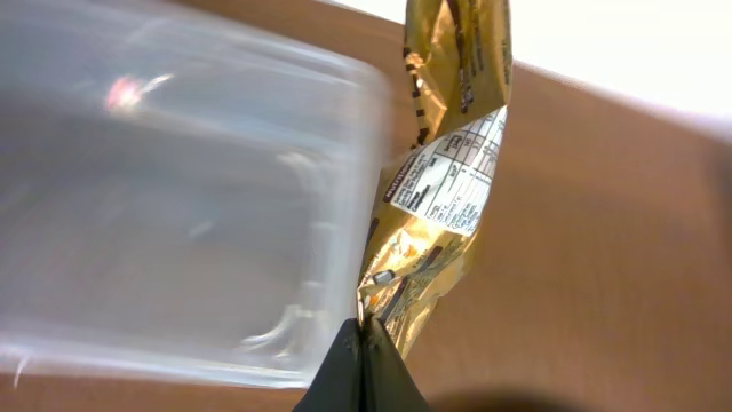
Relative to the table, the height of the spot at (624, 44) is 0.070 m.
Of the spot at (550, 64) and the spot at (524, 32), the spot at (550, 64) is lower.
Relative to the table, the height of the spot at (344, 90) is 0.000 m.
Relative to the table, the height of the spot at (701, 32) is 0.106 m.
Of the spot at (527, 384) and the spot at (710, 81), the spot at (710, 81) is higher.
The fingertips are 0.181 m off the table.
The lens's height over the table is 0.279 m.
